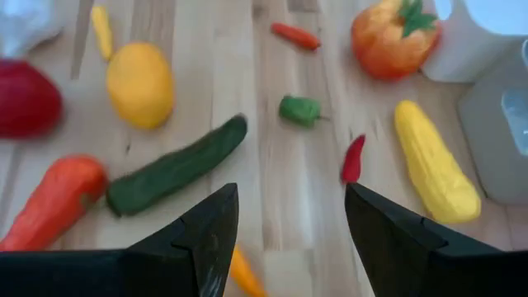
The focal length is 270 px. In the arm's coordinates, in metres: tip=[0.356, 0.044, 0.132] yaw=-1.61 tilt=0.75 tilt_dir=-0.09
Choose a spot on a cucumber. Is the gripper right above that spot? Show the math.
Cucumber: pixel (177, 168)
Spot straight below the gripper: (271, 229)
Error right in the picture ≈ -0.078 m
Error up in the picture ≈ 0.043 m
Picture right, in the arm's axes = (cos(yaw), sin(yaw)) = (cos(-1.61), sin(-1.61)) = (-0.039, -0.999)
Picture up, in the arm's axes = (-sin(yaw), cos(yaw)) = (0.999, -0.039)
Move = error right × picture right + error up × picture up = -0.078 × (-0.039, -0.999) + 0.043 × (0.999, -0.039) = (0.046, 0.076) m
Target = tip + move = (0.356, 0.044) + (0.046, 0.076) = (0.402, 0.120) m
Distance to move = √(0.046² + 0.076²) = 0.089 m
Lined up (within 0.02 m)? 0.089 ≥ 0.02, so no
